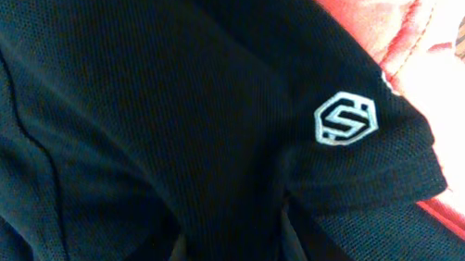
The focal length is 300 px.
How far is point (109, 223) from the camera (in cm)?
9.5
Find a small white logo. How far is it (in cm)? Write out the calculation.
Location: (345, 115)
Opposite edges: (315, 120), (375, 115)
Size in the image = √((375 − 315)² + (120 − 115)²) = 60 px
True size ≈ 1.7 cm
Depth = focal length × true size / size in the image = 300 × 1.7 / 60 = 8.5 cm
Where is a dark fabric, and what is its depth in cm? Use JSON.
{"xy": [145, 58], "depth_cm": 8.3}
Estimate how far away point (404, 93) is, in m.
0.10
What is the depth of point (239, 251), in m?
0.08
